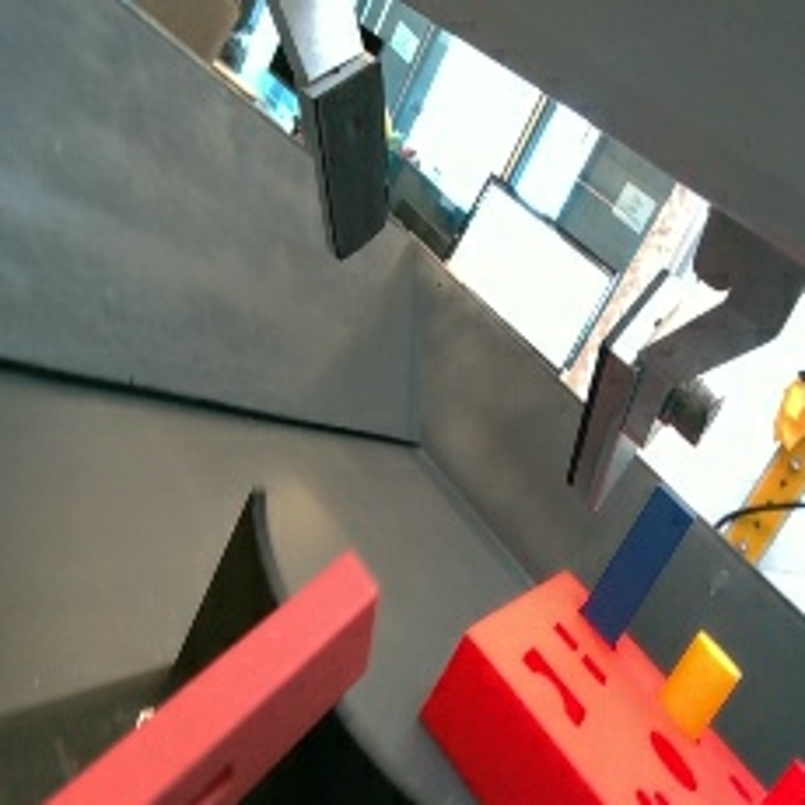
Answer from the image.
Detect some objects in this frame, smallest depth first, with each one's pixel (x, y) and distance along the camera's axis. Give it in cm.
1. yellow block: [705, 677]; 39.3 cm
2. blue rectangular block: [663, 523]; 41.2 cm
3. whiteboard: [544, 288]; 247.1 cm

